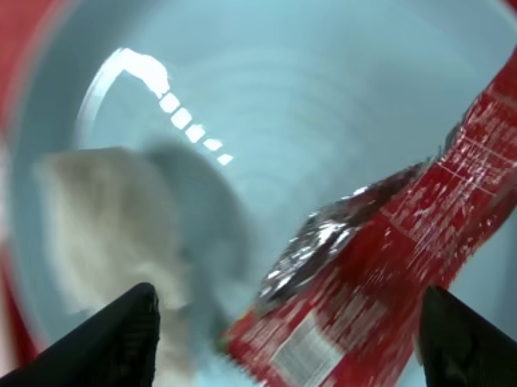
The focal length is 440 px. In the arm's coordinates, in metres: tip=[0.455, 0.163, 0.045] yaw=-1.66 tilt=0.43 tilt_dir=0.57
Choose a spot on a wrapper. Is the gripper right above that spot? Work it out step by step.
Wrapper: pixel (323, 334)
Spot straight below the gripper: (314, 263)
Error right in the picture ≈ 0.003 m
Error up in the picture ≈ -0.021 m
Picture right, in the arm's axes = (cos(yaw), sin(yaw)) = (cos(-1.66), sin(-1.66)) = (-0.089, -0.996)
Picture up, in the arm's axes = (-sin(yaw), cos(yaw)) = (0.996, -0.089)
Move = error right · picture right + error up · picture up = 0.003 · (-0.089, -0.996) + (-0.021) · (0.996, -0.089) = (-0.021, -0.001) m
Goal = tip + move = (0.455, 0.163) + (-0.021, -0.001) = (0.434, 0.162) m
Length of the move = √((-0.021)² + (-0.001)²) = 0.021 m
Lined up (within 0.02 m)? 0.021 ≥ 0.02, so no
